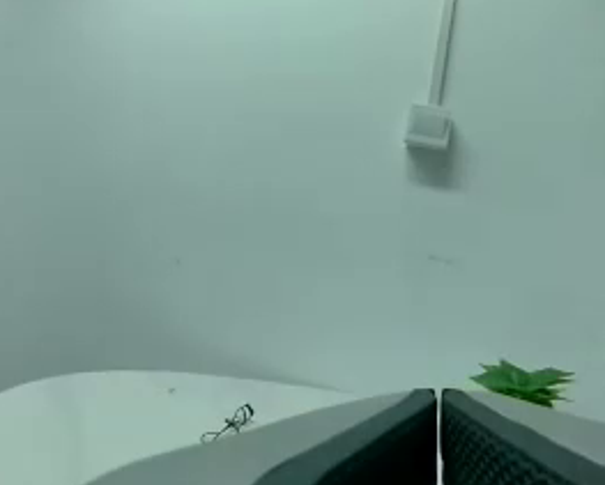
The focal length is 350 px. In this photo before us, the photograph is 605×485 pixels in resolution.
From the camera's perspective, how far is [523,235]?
608 millimetres

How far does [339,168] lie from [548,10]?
2.076ft

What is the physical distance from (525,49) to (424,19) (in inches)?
9.62

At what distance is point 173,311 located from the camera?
0.853 m

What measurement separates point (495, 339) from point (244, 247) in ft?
1.874

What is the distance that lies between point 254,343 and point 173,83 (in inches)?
25.42

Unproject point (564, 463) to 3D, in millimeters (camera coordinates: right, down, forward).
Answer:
(49, 48, 51)

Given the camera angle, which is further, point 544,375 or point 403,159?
point 403,159

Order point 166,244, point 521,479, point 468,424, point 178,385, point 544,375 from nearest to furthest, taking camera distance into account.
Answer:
point 521,479, point 468,424, point 544,375, point 178,385, point 166,244

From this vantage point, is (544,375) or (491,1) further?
(491,1)

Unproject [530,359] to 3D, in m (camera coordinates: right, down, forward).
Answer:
(0.460, 0.264, 0.607)

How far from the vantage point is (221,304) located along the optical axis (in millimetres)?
812

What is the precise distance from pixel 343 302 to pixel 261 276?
18.7 cm

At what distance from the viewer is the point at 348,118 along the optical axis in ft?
2.355

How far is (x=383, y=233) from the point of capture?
2.292ft

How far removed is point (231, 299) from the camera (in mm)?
805

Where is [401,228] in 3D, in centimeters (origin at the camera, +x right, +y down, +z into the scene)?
(19.7, -2.7, 68.7)

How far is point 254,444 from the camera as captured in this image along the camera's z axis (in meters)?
0.084

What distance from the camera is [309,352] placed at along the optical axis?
0.753m

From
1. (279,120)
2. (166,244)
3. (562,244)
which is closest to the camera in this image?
(562,244)

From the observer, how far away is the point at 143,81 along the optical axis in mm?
886

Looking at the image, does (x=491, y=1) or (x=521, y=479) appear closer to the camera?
(x=521, y=479)

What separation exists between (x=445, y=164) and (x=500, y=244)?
20.6 centimetres
